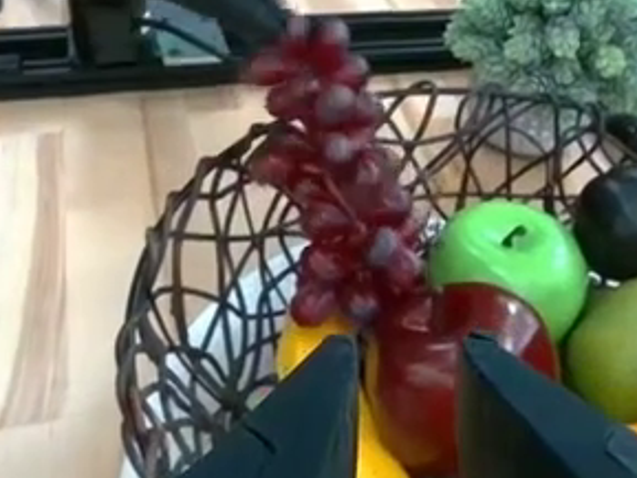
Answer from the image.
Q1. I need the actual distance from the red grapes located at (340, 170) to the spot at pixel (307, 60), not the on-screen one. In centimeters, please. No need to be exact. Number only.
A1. 4

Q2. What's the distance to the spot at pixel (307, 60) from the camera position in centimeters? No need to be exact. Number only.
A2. 26

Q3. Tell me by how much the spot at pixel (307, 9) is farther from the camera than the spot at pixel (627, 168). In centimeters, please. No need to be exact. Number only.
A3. 32

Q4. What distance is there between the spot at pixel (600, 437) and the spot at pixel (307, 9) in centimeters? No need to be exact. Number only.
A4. 64

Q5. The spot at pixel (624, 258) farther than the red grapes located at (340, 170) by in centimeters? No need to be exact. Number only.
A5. 6

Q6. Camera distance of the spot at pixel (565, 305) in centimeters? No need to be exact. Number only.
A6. 32

